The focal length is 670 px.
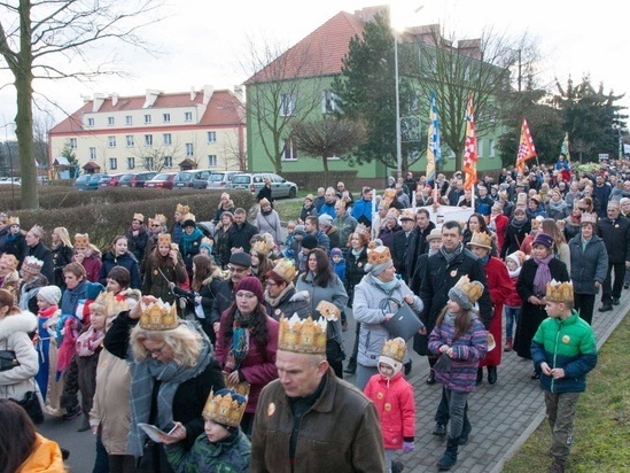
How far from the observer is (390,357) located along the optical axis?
5.31 meters

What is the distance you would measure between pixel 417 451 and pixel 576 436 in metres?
1.63

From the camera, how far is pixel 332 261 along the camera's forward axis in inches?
405

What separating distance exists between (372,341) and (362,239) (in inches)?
173

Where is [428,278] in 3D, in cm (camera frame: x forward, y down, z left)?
(767, 48, -131)

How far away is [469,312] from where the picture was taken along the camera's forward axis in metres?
6.29

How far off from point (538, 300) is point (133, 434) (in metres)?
5.58

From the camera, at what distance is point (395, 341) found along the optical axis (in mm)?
5441

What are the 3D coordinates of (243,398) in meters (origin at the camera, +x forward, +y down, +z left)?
(3.92, 0.95, 0.42)

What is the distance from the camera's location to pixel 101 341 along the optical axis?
18.7 feet

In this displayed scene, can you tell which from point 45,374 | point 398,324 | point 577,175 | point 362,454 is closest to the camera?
point 362,454

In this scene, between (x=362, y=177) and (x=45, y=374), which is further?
(x=362, y=177)

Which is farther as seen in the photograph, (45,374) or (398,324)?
(45,374)

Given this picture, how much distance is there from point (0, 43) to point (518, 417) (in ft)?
59.3

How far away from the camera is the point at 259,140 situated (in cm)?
5617

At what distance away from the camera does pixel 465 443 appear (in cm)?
660

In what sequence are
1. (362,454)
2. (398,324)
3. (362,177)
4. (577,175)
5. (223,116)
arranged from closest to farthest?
(362,454), (398,324), (577,175), (362,177), (223,116)

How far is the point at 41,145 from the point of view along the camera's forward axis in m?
70.1

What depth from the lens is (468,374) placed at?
612cm

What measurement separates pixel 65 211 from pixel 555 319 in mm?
12960

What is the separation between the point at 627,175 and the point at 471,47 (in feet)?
42.1

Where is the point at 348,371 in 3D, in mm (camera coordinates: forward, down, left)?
(8944, 1813, -448)
